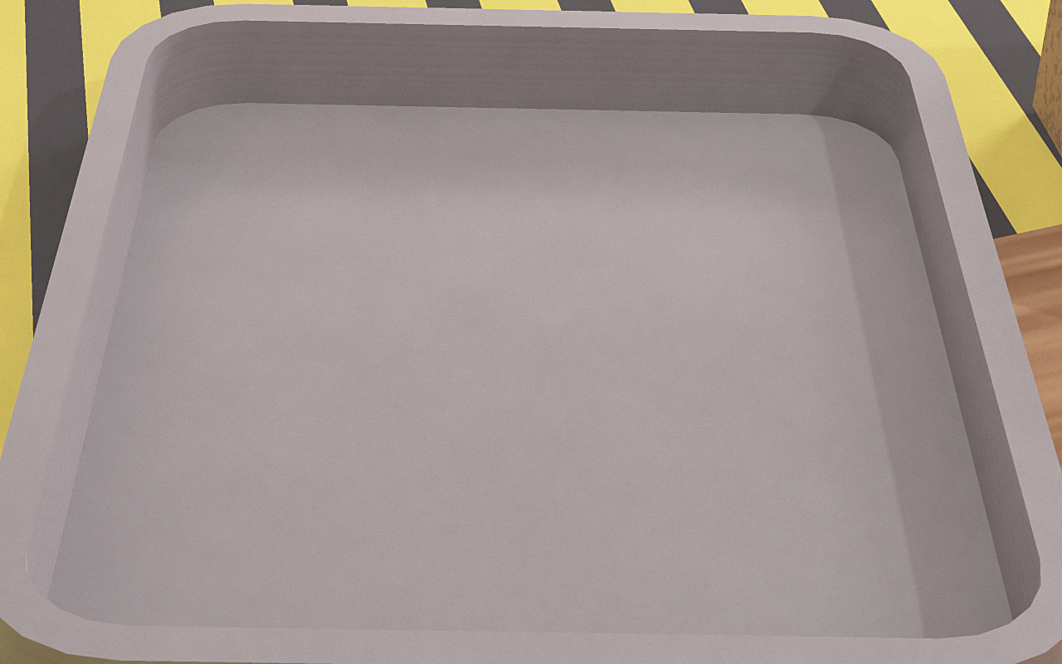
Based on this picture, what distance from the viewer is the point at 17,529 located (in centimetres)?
37.5

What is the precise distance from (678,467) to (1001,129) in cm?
14.7

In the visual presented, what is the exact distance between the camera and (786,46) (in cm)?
51.5

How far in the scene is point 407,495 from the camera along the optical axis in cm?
41.6

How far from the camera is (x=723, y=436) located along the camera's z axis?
0.431 m

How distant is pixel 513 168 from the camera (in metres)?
0.504

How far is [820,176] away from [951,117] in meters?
0.032

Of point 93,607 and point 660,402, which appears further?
point 660,402

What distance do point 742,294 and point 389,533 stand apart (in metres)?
0.098

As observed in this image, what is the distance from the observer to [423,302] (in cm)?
46.3

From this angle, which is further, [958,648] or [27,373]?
[27,373]

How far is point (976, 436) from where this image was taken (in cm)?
42.6

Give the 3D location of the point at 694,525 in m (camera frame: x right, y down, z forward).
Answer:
(0.028, 0.033, 0.411)

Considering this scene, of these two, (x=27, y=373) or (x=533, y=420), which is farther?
(x=533, y=420)

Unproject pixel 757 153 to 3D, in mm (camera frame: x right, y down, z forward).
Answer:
(48, -38, 511)

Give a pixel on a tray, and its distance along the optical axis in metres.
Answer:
(527, 354), 0.450 metres

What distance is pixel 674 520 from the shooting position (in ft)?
1.352

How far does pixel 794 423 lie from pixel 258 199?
0.409ft
